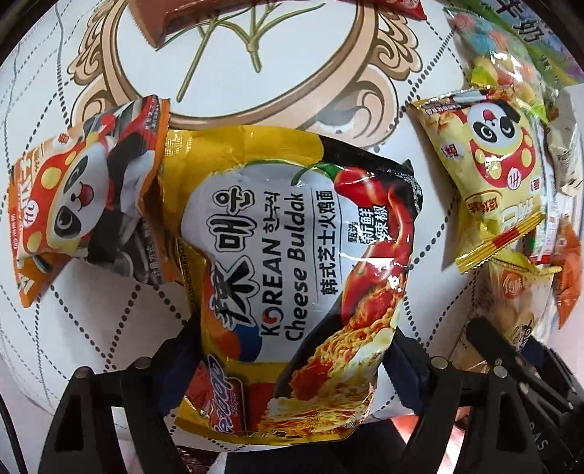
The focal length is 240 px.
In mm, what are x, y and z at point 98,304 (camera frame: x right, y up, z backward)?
(-96, -32, -85)

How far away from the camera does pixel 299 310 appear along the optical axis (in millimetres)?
69

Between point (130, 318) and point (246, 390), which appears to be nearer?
point (246, 390)

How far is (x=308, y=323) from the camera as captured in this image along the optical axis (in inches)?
2.75

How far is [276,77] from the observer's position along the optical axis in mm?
104

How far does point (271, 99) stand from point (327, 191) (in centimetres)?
6.8

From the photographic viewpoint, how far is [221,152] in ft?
0.253

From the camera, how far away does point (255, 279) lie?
0.068 m

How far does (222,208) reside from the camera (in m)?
0.070

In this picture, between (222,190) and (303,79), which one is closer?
(222,190)

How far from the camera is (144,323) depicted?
96 mm

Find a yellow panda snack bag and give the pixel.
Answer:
(496, 172)

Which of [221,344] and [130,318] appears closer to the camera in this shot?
[221,344]

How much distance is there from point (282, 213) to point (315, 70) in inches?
3.84

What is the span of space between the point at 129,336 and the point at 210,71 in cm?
14.1

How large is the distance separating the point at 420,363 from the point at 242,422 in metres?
0.075

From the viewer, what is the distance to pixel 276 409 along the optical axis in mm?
74

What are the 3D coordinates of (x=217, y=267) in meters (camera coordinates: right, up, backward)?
(-0.022, -0.009, -0.069)

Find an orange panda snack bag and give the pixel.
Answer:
(83, 207)
